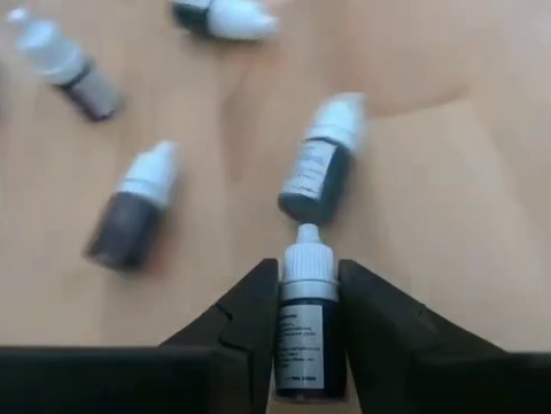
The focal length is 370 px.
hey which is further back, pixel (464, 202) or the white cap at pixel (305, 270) Pixel (464, 202) is more distant.
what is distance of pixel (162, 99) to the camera It's 16.5 centimeters away.
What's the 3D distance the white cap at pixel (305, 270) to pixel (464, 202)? approx 5.9 centimeters
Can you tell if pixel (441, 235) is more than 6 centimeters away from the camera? Yes
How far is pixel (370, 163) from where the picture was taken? Maybe 13.0 centimeters.
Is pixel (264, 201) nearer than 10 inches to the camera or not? Yes
